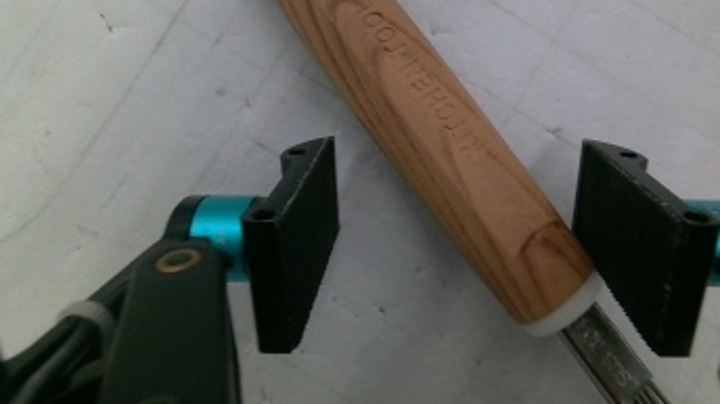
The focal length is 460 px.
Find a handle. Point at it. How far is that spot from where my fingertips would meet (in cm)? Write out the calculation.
Where the fingertips would meet: at (453, 182), depth: about 11.4 cm
Handle: at (421, 116), depth: about 8.9 cm
Forward = object depth - fingertip depth = 8.9 - 11.4 = -2.5 cm
Right of the fingertips: about -0.8 cm
Down from the fingertips: about -1.5 cm
Straight-line distance = sqrt(forward^2 + right^2 + down^2) = sqrt((-2.5)^2 + (-0.8)^2 + (-1.5)^2) = 3.0 cm
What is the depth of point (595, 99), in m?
0.11
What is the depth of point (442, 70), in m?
0.09
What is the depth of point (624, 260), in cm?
7.5
